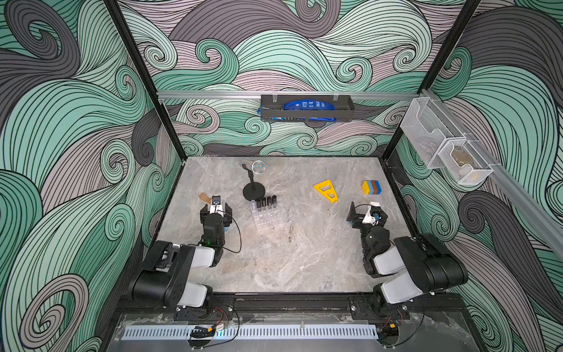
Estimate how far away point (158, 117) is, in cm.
103.3
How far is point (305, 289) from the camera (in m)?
0.795
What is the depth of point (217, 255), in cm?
68.8
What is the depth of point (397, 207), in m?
1.023
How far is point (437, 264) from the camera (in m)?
0.456
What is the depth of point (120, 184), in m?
0.773
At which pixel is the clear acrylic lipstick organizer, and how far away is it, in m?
(264, 216), 0.956 m
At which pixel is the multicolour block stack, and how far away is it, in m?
(368, 187), 1.071 m
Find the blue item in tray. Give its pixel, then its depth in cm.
(307, 104), 94.5 cm
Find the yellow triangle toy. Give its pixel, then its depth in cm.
(327, 192), 105.7 cm
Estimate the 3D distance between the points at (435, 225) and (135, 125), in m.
1.304
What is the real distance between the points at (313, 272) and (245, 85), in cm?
84.5
